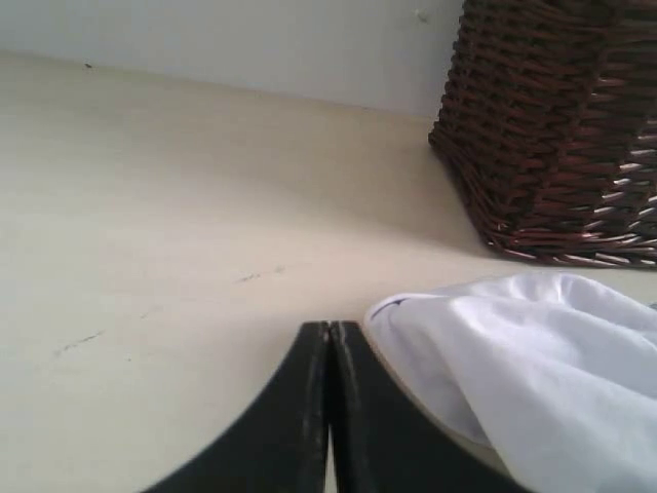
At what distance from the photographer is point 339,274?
0.402 metres

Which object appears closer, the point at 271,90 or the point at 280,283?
the point at 280,283

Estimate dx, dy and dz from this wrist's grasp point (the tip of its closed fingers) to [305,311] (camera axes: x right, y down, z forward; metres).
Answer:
(-0.017, 0.032, 0.244)

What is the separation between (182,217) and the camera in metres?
0.429

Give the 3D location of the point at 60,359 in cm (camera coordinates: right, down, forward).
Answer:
(-15.8, 8.1, 30.3)

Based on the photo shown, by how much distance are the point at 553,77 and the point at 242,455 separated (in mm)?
380

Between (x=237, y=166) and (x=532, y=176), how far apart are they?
0.274 m

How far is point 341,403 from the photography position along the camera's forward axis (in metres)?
0.089

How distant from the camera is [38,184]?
434 mm

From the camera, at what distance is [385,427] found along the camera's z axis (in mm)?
74

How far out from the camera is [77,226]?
39.9 centimetres

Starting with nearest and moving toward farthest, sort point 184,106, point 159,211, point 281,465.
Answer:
point 281,465 → point 159,211 → point 184,106

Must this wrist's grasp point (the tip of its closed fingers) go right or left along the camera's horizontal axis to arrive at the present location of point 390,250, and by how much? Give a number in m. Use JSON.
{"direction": "right", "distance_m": 0.054}

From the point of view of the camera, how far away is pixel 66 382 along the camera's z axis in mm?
292

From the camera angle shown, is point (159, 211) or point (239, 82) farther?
point (239, 82)

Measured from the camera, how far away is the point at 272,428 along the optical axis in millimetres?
73

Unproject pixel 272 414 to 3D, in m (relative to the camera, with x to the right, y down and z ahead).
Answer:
(-0.008, 0.029, 0.077)

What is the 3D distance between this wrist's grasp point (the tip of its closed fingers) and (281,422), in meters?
0.045

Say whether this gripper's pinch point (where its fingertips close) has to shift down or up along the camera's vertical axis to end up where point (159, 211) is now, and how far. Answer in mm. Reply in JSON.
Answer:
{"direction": "up", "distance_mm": 43}

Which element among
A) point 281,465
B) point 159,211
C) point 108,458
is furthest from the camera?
point 159,211

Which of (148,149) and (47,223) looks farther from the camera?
(148,149)

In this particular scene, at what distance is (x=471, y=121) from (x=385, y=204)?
11.9 centimetres

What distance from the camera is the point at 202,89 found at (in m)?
0.643

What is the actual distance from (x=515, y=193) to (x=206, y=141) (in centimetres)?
31.5

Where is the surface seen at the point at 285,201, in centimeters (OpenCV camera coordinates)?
(-3.8, -2.0, 47.2)

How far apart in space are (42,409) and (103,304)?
8.0 centimetres

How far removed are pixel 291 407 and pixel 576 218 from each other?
16.03 inches
